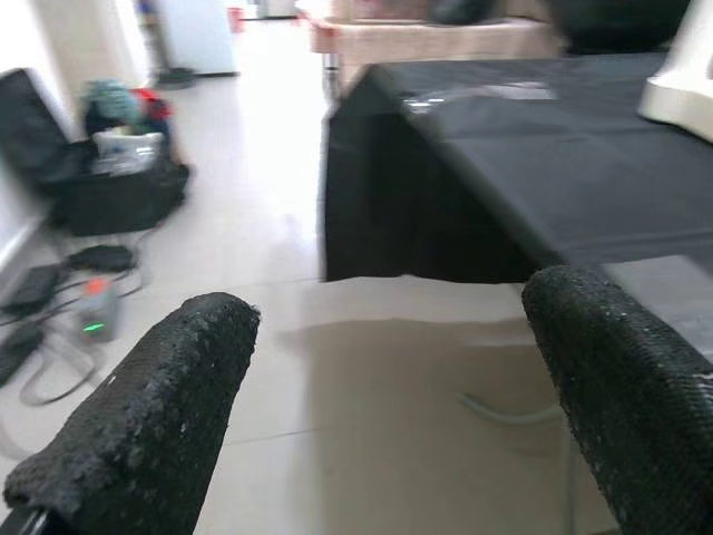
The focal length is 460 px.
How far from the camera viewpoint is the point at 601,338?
7.7cm

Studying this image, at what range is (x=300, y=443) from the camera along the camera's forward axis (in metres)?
0.973

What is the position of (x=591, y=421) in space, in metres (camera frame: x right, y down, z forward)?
(0.038, 0.025, 0.077)

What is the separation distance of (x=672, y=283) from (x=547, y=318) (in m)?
0.211

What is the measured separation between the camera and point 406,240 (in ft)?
2.893

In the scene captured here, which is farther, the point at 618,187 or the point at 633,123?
the point at 633,123

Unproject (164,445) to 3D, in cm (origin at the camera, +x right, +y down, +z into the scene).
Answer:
(-2.8, 2.5, 6.5)

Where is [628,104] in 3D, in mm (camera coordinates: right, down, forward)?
(306, -193, 538)

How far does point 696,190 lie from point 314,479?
810 mm

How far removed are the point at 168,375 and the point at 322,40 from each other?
1319 millimetres

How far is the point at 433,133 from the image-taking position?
0.474 m

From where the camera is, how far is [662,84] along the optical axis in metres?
0.476

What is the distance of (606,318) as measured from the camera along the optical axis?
77mm

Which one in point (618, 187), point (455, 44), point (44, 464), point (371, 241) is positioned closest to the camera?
point (44, 464)

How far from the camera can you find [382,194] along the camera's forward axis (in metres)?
0.831

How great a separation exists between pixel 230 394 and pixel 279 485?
91.5 cm

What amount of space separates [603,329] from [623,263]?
228mm

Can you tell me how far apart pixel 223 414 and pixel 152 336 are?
0.020 metres

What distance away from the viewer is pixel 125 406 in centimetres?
6.2

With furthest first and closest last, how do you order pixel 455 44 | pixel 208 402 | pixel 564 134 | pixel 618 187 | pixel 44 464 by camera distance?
pixel 455 44 → pixel 564 134 → pixel 618 187 → pixel 208 402 → pixel 44 464

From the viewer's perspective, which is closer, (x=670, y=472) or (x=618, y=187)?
(x=670, y=472)

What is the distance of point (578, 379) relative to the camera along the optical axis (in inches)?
3.22
